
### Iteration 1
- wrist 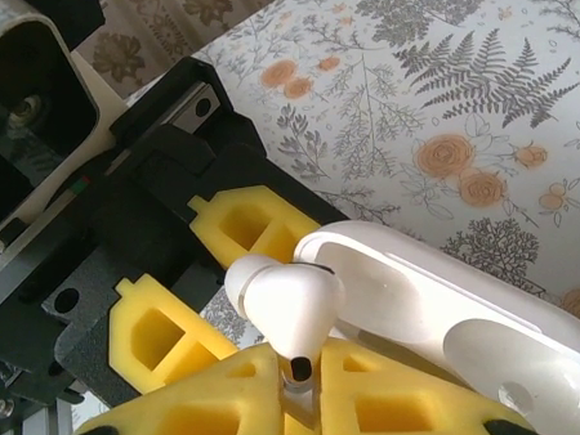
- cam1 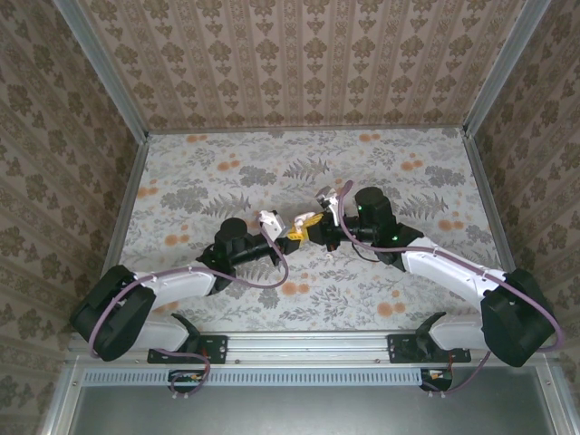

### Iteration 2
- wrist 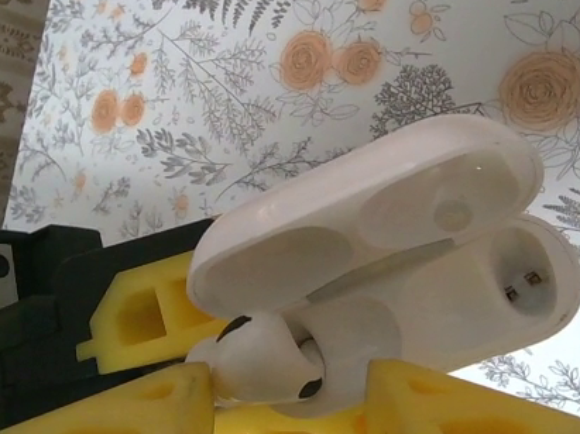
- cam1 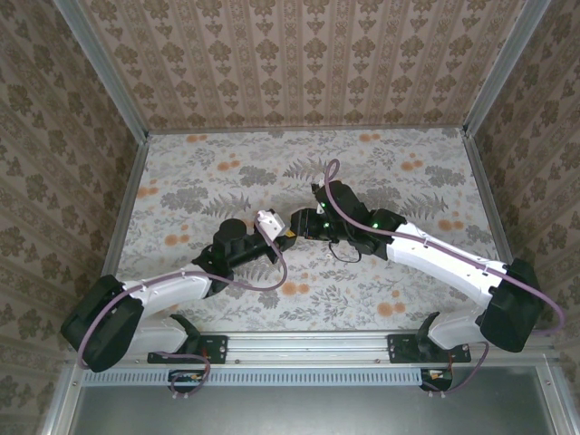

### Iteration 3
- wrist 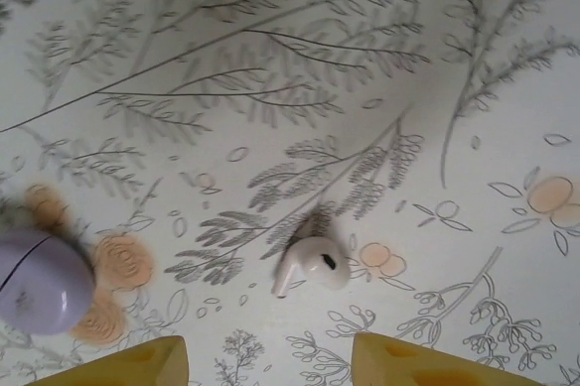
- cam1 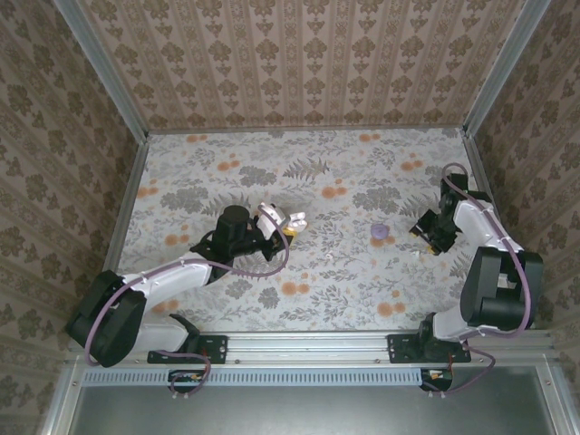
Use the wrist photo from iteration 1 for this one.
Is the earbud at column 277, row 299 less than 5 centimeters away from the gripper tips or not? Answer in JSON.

{"answer": true}

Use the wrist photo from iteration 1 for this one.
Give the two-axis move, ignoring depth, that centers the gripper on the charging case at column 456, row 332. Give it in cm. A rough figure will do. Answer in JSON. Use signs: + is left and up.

{"left_cm": -3, "up_cm": 1}

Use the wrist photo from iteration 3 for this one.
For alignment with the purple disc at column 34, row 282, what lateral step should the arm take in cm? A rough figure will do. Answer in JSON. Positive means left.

{"left_cm": 9}

